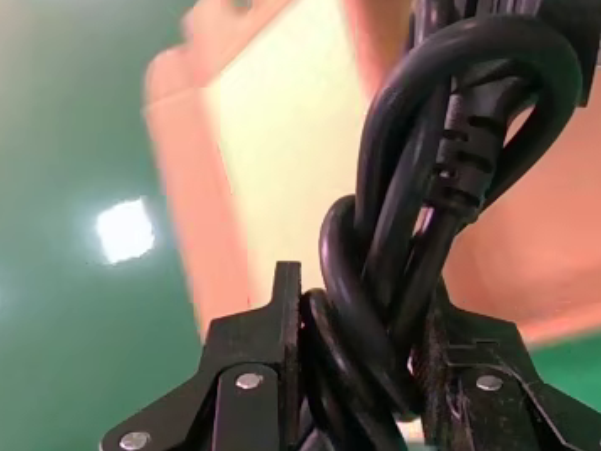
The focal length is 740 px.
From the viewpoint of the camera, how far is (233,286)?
544 mm

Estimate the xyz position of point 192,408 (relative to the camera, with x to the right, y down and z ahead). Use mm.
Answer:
(-17, 30, 117)

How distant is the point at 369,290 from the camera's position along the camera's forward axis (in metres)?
0.141

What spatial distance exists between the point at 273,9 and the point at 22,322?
400 millimetres

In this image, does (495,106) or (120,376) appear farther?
(120,376)

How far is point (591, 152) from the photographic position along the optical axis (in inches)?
15.58

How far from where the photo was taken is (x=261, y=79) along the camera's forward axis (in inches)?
20.85

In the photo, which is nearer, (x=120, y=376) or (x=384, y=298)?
(x=384, y=298)

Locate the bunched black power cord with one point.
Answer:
(369, 293)

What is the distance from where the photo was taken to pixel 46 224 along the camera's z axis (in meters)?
0.687

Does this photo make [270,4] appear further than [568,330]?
Yes

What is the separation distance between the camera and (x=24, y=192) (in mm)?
702

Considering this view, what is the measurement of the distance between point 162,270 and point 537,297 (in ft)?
1.019

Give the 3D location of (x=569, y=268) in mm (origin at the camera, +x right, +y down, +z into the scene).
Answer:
(150, 24, 403)

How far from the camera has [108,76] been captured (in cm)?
63.2

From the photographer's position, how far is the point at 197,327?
57.8cm

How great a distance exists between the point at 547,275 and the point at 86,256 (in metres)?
0.410

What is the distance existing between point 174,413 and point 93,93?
0.567 meters
